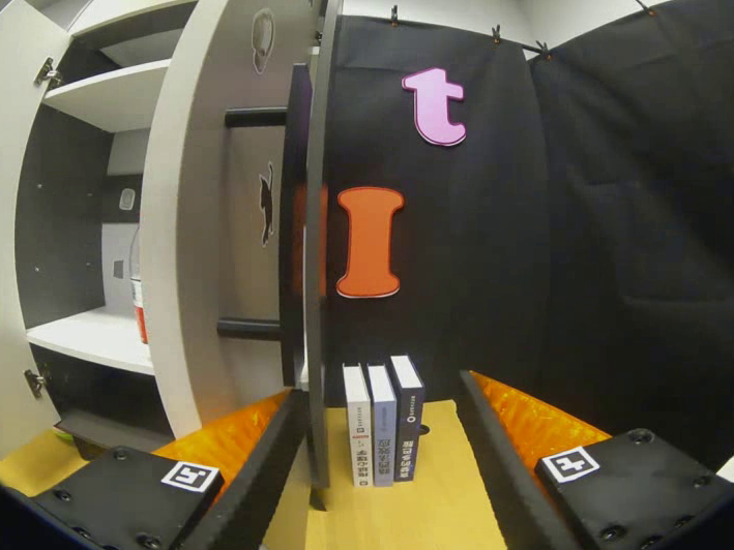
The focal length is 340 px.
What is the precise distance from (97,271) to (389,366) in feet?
2.167

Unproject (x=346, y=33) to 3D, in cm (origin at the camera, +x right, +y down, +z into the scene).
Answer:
(-6.4, -81.3, 73.6)

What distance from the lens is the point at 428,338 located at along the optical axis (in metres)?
0.864

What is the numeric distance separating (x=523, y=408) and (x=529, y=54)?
1298 millimetres

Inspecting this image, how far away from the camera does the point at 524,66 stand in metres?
0.808

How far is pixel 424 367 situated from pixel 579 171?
0.781m

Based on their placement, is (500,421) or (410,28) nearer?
(500,421)

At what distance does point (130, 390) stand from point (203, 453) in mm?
731

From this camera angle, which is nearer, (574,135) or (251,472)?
(251,472)

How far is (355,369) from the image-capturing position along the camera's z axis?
0.603 meters

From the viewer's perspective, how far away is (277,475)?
9.8 centimetres

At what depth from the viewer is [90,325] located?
17.16 inches

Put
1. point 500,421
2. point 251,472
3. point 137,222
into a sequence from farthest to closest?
point 137,222 > point 500,421 > point 251,472

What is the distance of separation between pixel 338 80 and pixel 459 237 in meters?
0.593

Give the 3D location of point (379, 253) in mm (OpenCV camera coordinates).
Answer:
(30, -58, 798)

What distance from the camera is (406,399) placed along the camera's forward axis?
0.495 meters

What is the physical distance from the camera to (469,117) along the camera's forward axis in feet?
2.662

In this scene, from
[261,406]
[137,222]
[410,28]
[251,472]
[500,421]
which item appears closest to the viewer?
[251,472]

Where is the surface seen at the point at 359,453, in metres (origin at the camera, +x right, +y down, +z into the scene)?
(-0.013, 0.357, 0.503)

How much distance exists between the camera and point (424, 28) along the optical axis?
2.497 ft

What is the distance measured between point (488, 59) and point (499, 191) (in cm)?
52.4

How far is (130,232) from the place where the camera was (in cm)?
56.1
